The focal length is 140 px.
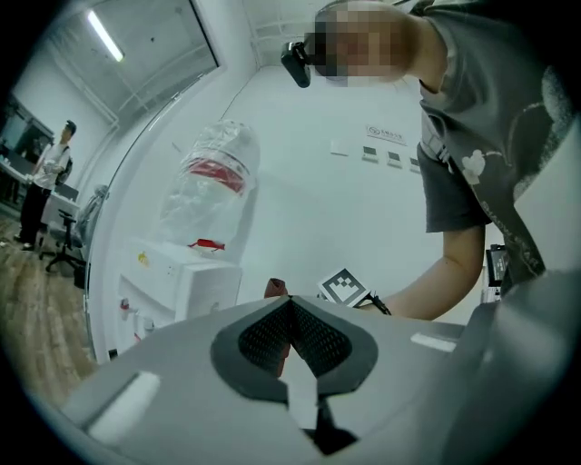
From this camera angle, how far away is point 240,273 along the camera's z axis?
474 mm

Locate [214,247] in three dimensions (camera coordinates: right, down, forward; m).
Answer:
(-0.221, 0.047, 0.369)

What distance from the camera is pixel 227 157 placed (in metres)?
0.359

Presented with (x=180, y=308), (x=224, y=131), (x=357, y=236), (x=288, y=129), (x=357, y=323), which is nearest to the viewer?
(x=357, y=323)

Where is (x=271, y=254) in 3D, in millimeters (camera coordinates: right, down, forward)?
(-69, 87, 501)

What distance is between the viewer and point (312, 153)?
1.965 feet

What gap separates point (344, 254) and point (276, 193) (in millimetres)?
363

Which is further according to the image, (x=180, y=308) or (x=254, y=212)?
(x=254, y=212)

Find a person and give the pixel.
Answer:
(45,177)

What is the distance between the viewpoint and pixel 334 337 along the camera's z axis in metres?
0.061

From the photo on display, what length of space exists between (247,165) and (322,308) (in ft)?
1.529

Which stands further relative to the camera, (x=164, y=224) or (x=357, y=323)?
(x=164, y=224)

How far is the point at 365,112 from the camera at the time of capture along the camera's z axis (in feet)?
2.173

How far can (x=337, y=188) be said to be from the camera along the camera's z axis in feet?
1.776

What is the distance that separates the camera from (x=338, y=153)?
585mm

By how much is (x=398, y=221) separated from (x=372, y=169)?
0.862ft

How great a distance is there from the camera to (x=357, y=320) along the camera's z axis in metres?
0.070

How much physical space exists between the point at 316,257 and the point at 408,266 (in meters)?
0.379
